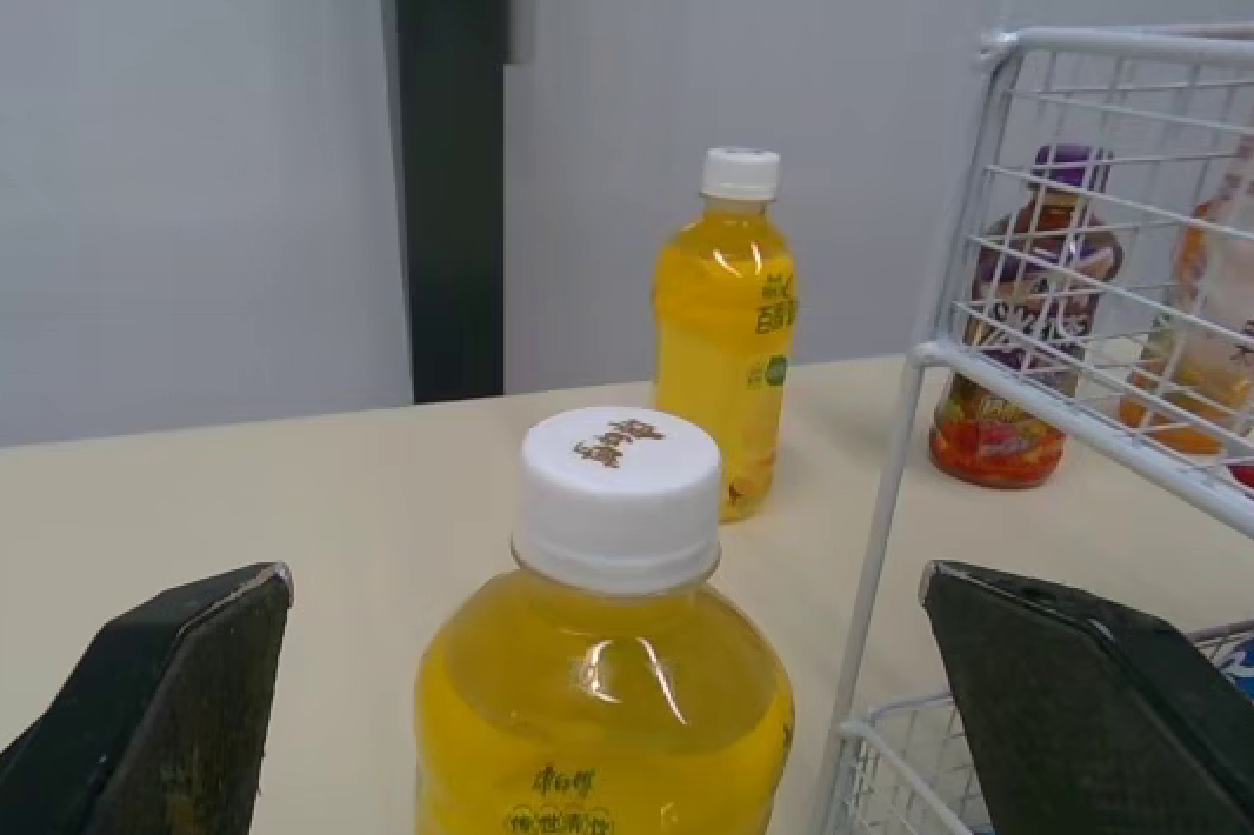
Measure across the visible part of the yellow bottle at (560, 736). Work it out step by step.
Actual size ≈ 5.8 cm
Edges: (417, 736), (791, 736)
Size in pixels = 791 − 417 = 374 px
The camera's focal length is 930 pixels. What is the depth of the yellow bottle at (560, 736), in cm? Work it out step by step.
Depth = focal length × actual size ÷ size in pixels = 930 × 5.8 ÷ 374 = 14.4 cm
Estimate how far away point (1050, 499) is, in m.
0.449
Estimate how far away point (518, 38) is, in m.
0.569
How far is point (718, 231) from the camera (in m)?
0.380
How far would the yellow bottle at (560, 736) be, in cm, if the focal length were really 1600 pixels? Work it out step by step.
Depth = focal length × actual size ÷ size in pixels = 1600 × 5.8 ÷ 374 = 24.8 cm
